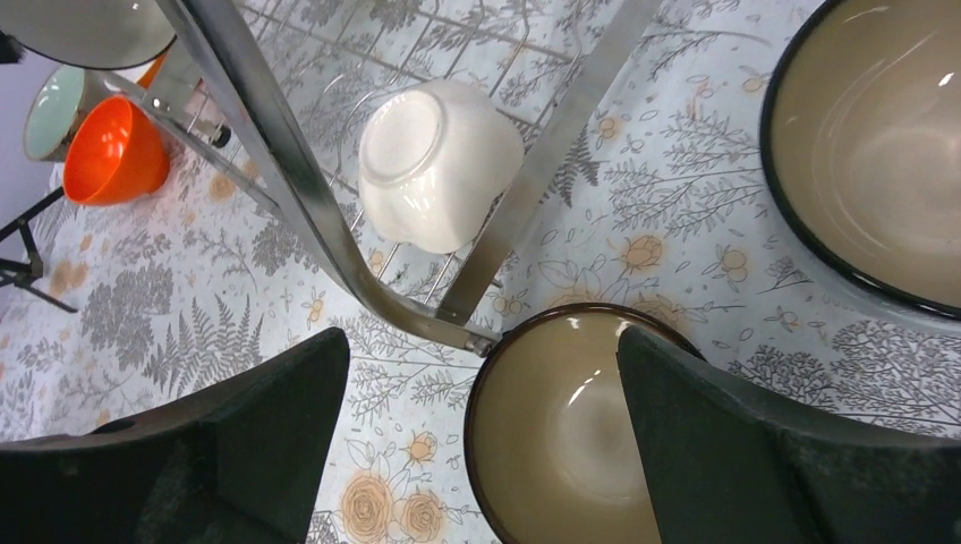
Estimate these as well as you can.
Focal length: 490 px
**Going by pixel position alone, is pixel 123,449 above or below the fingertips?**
below

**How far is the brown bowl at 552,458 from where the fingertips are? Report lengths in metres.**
0.123m

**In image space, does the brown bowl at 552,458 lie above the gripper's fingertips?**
no

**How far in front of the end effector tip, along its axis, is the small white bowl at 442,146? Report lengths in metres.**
0.116m

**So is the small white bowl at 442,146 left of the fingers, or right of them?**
left

